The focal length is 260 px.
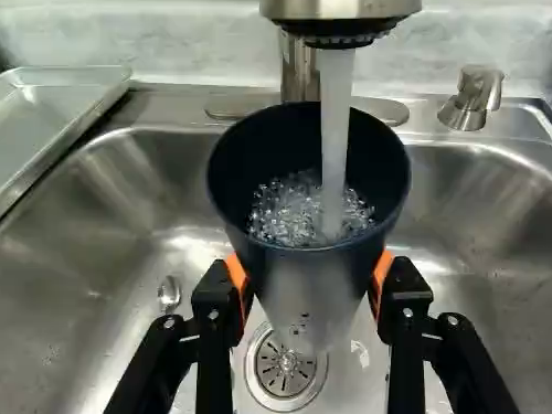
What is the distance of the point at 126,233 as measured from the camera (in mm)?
414

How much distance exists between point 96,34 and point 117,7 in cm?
5.6

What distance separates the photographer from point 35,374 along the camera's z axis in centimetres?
31.9

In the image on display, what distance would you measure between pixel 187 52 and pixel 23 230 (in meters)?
0.29

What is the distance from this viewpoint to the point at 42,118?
400mm

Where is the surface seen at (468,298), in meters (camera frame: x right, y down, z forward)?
(0.269, 0.129, 0.342)

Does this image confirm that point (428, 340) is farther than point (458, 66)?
No

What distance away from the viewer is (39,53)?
441mm

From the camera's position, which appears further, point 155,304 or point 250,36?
point 155,304

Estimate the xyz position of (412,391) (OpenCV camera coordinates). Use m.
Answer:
(0.047, 0.064, 0.088)

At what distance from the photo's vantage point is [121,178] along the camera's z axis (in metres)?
0.38

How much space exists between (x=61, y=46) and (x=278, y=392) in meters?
0.59

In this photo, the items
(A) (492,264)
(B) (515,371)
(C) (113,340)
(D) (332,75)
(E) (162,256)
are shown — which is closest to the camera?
(D) (332,75)

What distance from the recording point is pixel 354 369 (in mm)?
338

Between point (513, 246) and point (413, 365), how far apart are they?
0.924 feet

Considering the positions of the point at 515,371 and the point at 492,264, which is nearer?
the point at 515,371

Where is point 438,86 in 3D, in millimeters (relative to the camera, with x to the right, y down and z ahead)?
(228, -169, 340)

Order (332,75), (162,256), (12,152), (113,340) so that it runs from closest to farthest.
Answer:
(332,75) → (12,152) → (113,340) → (162,256)

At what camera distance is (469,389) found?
8.8 cm

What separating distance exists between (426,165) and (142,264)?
1.438 feet

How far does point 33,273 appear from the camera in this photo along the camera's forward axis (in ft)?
1.01

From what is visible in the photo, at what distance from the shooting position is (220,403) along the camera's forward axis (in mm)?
94

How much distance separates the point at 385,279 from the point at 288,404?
29.1 centimetres
